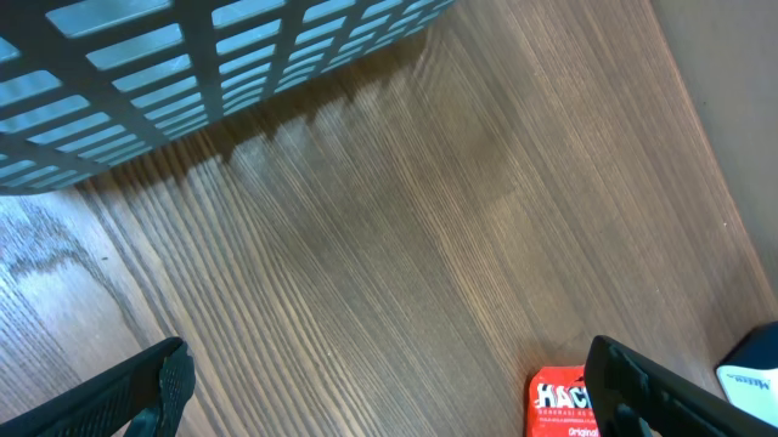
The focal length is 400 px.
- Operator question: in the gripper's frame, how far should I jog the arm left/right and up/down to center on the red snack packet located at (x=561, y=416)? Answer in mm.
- It's 156 mm right and 248 mm down in the gripper's frame.
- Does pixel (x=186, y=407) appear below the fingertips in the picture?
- Yes.
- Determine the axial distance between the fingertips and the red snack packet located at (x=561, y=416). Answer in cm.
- 17.1 cm ahead.
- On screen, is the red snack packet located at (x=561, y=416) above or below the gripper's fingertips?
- In the picture, the red snack packet located at (x=561, y=416) is below the gripper's fingertips.
